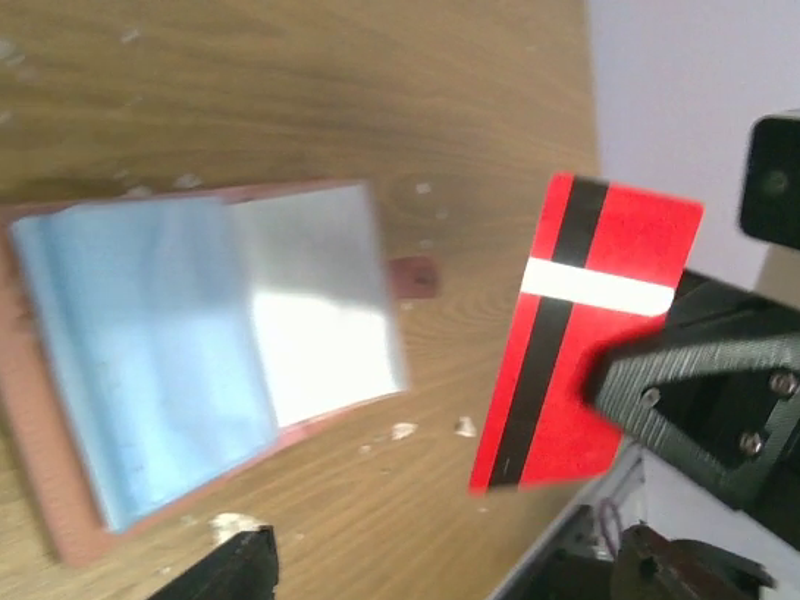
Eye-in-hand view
How far from the tips of my gripper is the red card near 582,352? (in centimeters) Reply in plain English. The gap between the jaw tips and the red card near 582,352 is about 7.6 cm.
